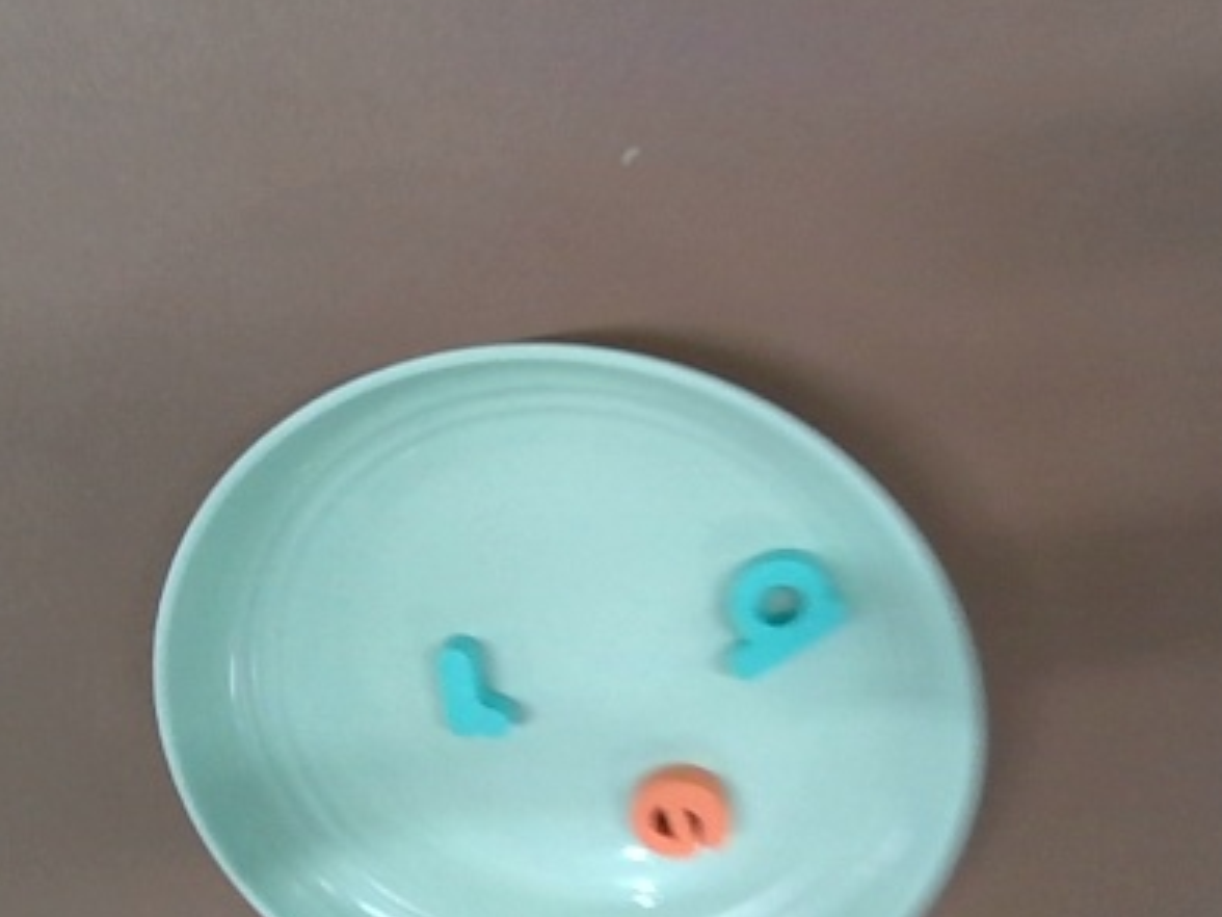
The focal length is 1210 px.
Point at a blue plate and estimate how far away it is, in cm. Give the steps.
Pixel: (572, 700)
Opposite edges: (157, 631), (981, 768)
Size in pixels = sqrt((981 - 157)^2 + (768 - 631)^2) = 835 px
Actual size: about 19.8 cm
Distance = focal length * actual size / size in pixels = 1210 * 19.8 / 835 = 28.7 cm
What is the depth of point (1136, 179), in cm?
24.9
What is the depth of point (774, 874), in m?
0.327
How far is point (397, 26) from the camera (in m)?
0.245
